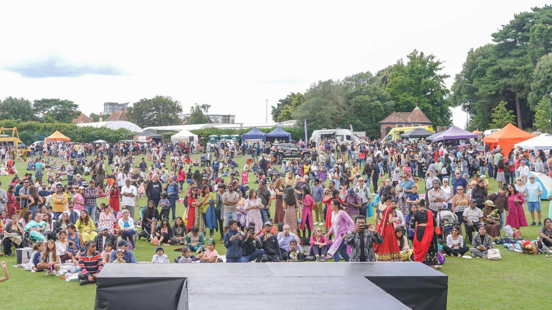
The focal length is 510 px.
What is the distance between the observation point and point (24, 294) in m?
8.62

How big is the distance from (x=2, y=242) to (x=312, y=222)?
285 inches

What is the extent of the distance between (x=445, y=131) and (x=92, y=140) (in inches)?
1665

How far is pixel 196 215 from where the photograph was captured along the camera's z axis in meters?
12.8

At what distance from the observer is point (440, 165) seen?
2022cm

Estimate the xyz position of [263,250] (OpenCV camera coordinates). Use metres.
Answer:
(-0.24, 1.91, 10.20)

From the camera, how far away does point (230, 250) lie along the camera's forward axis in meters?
10.0

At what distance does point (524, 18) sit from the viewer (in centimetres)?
5366

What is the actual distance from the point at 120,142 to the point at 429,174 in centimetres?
3784

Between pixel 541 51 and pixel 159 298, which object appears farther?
pixel 541 51

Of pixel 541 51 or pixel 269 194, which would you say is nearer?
pixel 269 194

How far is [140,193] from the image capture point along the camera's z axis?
19.2 meters

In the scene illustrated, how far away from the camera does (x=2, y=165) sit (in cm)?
3030

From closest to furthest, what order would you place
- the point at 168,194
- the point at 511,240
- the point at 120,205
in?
the point at 511,240, the point at 168,194, the point at 120,205

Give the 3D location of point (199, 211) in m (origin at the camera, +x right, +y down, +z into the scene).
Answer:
(-1.89, 1.40, 12.69)

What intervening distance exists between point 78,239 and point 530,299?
903 centimetres

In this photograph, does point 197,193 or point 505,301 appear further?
point 197,193

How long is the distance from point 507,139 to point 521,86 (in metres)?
29.0

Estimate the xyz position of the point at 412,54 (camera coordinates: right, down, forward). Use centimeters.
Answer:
(1805, -1334, 6806)

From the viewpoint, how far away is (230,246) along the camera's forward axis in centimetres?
1000

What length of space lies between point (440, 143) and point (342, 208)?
26552mm

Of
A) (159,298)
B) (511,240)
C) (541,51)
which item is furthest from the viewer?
(541,51)

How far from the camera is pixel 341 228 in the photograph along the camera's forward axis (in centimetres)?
1026
